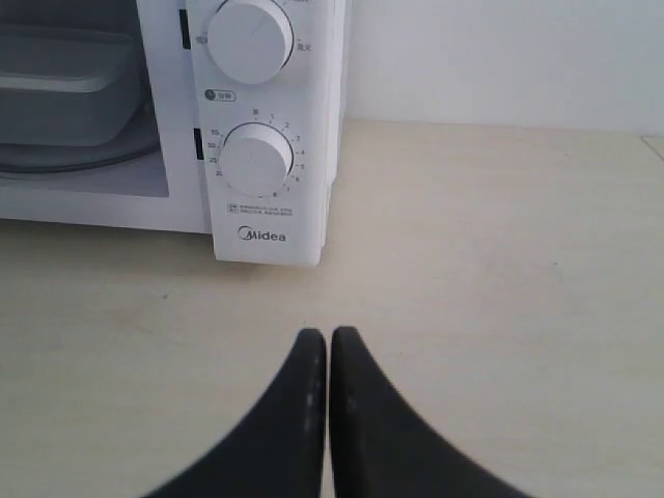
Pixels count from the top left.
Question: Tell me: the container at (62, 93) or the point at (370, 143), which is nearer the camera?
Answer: The container at (62, 93)

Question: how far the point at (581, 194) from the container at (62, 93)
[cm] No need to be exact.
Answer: About 50 centimetres

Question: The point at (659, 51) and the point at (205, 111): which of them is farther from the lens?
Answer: The point at (659, 51)

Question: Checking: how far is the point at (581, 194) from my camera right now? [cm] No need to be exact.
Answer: About 54 centimetres

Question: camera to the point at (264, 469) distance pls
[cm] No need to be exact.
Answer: About 6 centimetres

